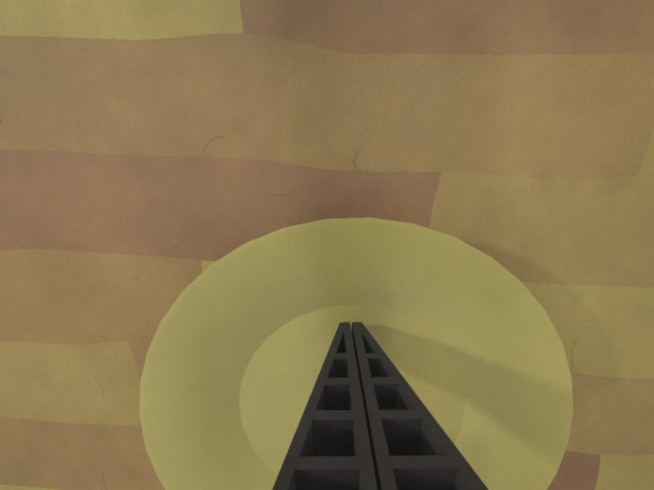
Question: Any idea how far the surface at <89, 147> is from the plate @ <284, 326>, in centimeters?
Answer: 11.5 cm

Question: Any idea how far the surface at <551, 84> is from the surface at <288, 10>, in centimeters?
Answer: 10.7 cm

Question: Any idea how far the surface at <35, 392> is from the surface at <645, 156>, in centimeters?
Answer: 30.6 cm

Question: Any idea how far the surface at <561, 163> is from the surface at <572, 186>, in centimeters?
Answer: 1.1 cm

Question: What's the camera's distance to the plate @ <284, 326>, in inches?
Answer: Maybe 5.9 in.

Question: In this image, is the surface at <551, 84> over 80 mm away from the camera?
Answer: yes

